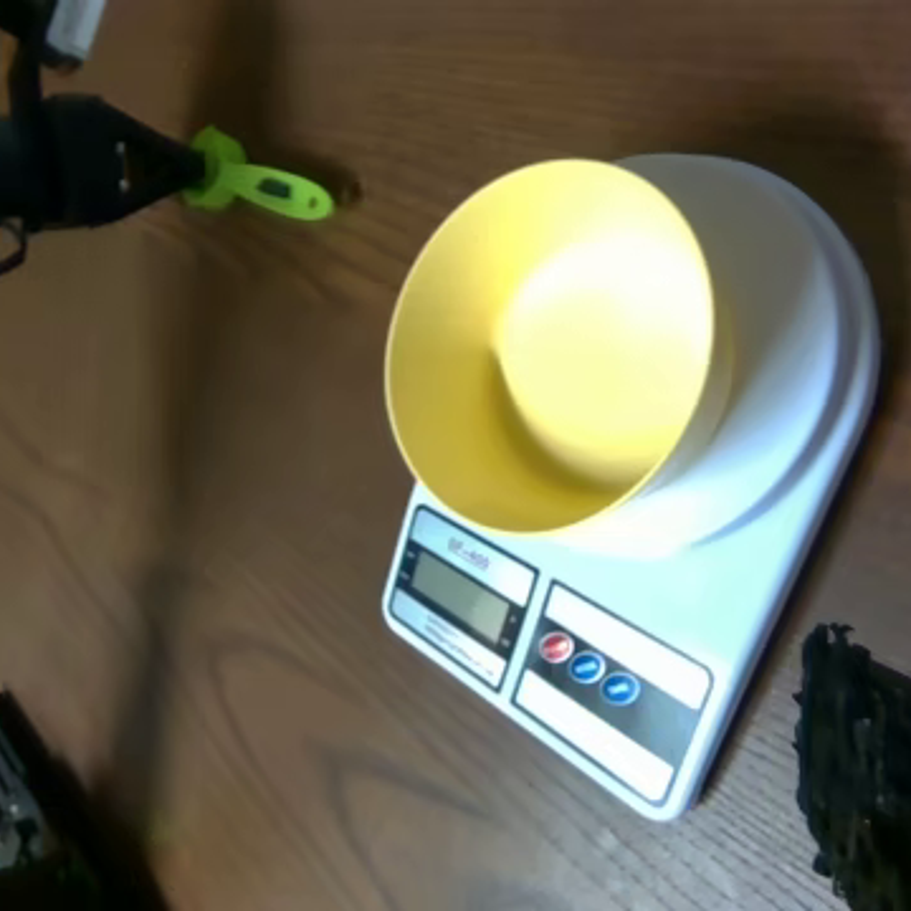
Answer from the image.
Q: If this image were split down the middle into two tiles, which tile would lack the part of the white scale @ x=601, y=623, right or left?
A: left
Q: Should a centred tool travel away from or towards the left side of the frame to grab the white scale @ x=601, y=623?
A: away from
